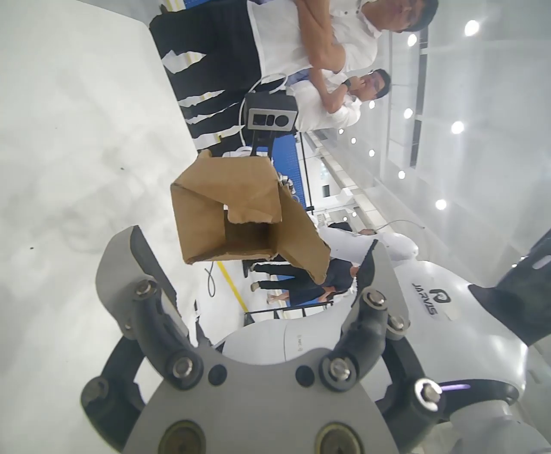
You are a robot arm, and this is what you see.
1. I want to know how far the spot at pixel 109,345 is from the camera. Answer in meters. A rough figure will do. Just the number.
0.3
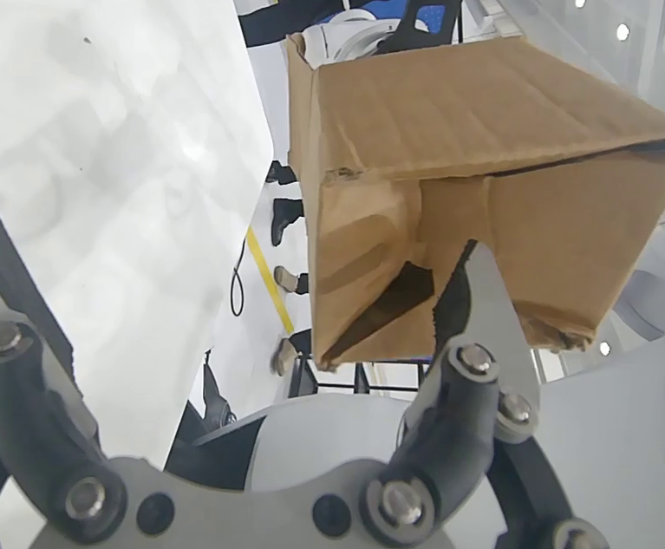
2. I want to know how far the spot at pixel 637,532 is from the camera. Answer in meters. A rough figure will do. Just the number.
0.4
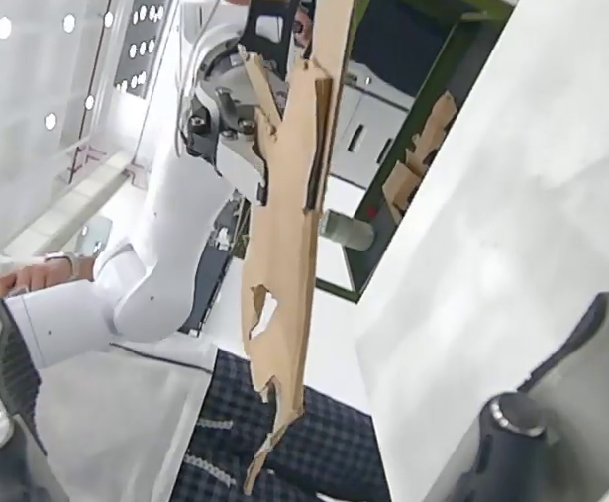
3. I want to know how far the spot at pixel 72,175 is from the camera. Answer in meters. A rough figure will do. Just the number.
6.3
